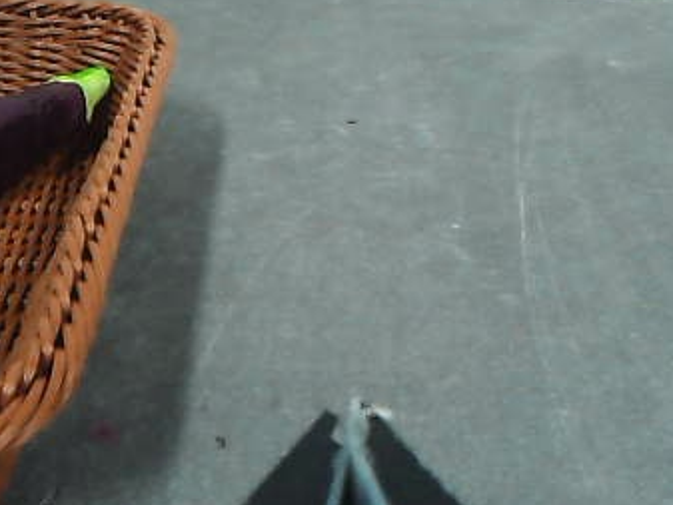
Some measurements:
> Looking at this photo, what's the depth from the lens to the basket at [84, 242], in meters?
0.276 meters.
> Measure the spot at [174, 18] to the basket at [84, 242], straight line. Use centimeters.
35.1 centimeters.
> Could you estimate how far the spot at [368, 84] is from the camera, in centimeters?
53.2 centimeters.
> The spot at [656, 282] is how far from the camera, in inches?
15.0 inches.
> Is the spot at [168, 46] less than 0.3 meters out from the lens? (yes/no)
No.
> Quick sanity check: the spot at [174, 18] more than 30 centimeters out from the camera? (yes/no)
Yes.
